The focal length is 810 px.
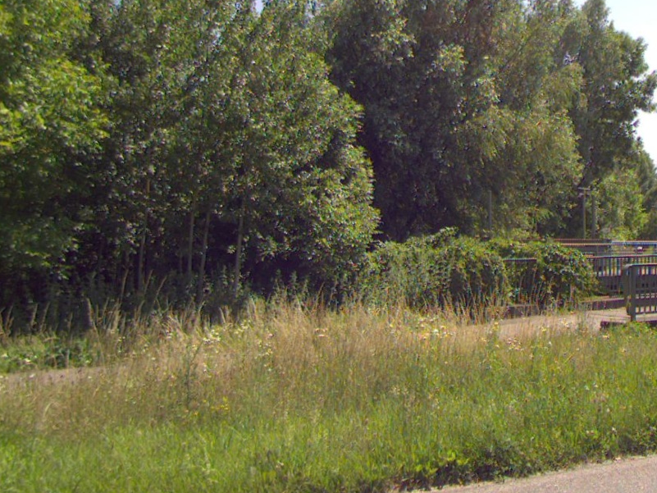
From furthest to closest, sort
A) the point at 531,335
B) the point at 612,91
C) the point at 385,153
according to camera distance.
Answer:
1. the point at 612,91
2. the point at 385,153
3. the point at 531,335

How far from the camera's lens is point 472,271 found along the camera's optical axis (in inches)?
708

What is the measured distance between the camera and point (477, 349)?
7.44 m

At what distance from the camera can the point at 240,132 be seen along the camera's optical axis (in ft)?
59.9

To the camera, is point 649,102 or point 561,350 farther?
point 649,102

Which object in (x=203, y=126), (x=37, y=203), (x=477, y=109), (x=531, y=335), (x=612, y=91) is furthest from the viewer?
(x=612, y=91)

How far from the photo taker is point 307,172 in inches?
710

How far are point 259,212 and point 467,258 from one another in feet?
15.6

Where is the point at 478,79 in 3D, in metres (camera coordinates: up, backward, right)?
(5.66, -27.83, 5.30)

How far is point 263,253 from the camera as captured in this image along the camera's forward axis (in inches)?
781

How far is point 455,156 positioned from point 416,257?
10180mm

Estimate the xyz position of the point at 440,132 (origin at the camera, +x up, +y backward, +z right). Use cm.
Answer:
(379, -2747, 389)

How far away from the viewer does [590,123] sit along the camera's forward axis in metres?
45.9

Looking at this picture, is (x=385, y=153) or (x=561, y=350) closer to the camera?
(x=561, y=350)

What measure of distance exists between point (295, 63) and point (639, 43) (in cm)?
3153

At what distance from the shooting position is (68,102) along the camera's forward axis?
1463 centimetres

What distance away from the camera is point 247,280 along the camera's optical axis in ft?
61.7

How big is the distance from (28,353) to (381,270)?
34.2 feet

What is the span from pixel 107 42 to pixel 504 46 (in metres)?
16.5

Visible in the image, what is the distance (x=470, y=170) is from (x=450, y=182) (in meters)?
0.99

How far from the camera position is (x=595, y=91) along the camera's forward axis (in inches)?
1726

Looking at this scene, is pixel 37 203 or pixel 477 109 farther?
pixel 477 109

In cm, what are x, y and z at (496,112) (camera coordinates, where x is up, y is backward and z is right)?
(427, -2626, 561)
